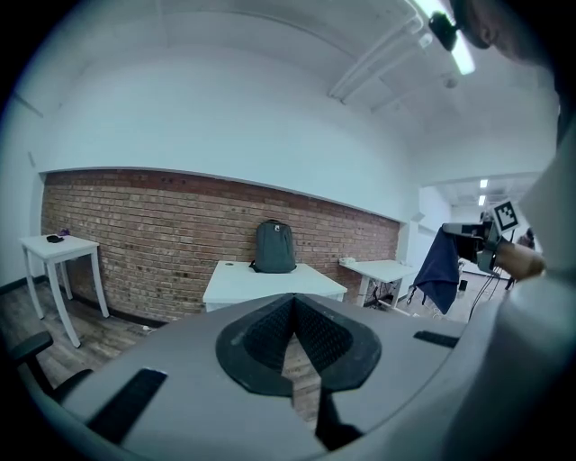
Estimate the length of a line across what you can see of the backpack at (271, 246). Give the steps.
Physical size ≈ 26.7 cm
Opposite edges: (256, 245), (292, 248)
Size in the image = √((292 − 256)² + (248 − 245)²) = 36 px
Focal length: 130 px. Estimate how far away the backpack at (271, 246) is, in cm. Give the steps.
Depth = focal length × physical size / size in the image = 130 × 26.7 / 36 = 96.4 cm
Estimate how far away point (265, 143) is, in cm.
98.2
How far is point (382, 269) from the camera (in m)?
1.259
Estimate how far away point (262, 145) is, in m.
0.974
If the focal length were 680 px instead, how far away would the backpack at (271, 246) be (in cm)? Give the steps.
Depth = focal length × physical size / size in the image = 680 × 26.7 / 36 = 504.3 cm
